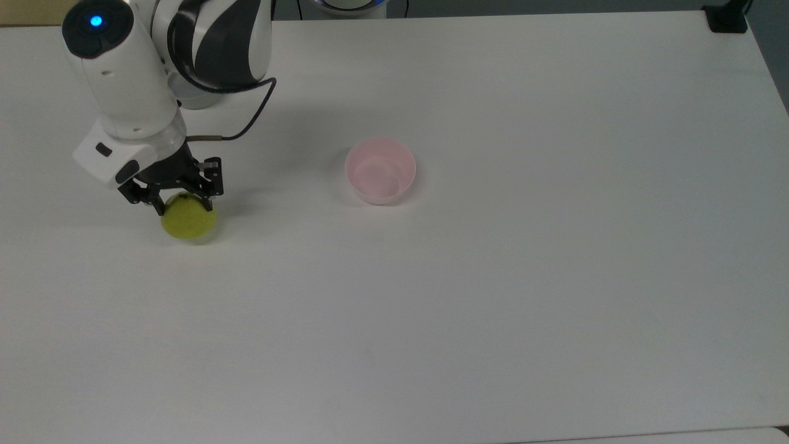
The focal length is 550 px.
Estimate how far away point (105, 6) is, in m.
0.533
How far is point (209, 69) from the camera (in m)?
0.603
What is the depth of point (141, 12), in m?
0.559
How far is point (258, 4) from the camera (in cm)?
60.4
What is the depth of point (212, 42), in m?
0.586
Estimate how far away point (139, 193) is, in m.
0.780
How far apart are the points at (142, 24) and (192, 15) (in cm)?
6.0
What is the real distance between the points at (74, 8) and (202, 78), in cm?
13.6
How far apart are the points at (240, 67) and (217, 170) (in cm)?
19.6
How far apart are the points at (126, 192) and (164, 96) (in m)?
0.212
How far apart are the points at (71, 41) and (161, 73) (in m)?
0.087
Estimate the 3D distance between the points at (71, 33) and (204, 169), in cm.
26.0
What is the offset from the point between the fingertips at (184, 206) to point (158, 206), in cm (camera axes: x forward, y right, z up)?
-3.1, -2.7, -0.1
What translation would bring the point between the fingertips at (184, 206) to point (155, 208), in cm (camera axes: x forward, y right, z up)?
-3.2, -3.1, -0.3
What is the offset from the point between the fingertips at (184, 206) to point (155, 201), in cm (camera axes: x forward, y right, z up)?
-4.0, -2.8, 0.7
